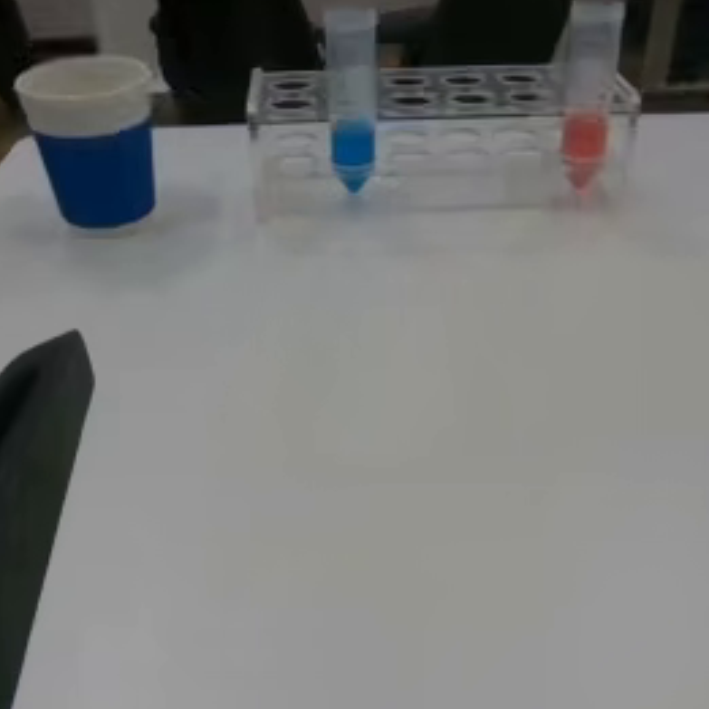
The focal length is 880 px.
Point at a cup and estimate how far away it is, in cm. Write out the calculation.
Pixel: (112, 186)
Edges: (82, 58), (87, 227)
Span in the image = √((87 − 82)² + (227 − 58)²) = 169 px
True span ≈ 10.3 cm
Depth = focal length × true span / span in the image = 880 × 10.3 / 169 = 53.6 cm
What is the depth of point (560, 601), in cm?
31.9
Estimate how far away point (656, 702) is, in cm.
28.6
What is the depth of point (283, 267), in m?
0.509
